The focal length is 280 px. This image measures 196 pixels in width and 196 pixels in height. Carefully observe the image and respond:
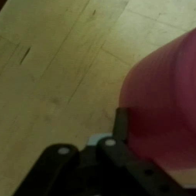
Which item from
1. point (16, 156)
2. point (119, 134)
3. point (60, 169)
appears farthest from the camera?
point (16, 156)

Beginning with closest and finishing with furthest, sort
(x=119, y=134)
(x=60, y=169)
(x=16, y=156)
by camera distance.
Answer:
(x=60, y=169), (x=119, y=134), (x=16, y=156)

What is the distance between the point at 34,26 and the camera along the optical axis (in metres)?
0.194

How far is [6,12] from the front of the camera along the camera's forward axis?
193 millimetres

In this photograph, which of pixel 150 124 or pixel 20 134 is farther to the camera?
pixel 20 134

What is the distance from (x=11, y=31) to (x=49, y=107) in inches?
2.16

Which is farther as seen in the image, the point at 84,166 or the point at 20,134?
the point at 20,134

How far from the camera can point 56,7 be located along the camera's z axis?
195 millimetres

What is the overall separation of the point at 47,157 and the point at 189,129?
0.057 meters

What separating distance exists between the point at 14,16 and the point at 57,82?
5.1cm

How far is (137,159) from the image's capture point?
101 mm

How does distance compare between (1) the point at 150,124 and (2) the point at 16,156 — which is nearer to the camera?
(1) the point at 150,124

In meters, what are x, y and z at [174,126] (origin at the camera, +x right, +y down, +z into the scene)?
(0.033, 0.012, 0.119)

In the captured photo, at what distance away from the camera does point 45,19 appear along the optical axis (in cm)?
19.4

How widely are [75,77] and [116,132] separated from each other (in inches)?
2.85

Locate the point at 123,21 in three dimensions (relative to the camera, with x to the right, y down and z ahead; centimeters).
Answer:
(1.8, -5.3, 19.6)

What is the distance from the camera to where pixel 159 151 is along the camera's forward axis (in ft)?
0.478

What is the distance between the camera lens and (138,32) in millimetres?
196

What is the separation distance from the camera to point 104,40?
0.640 feet

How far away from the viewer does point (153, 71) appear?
136 millimetres

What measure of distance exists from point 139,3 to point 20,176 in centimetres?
14.1

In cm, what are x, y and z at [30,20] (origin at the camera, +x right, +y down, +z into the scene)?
(-4.4, -5.1, 19.4)
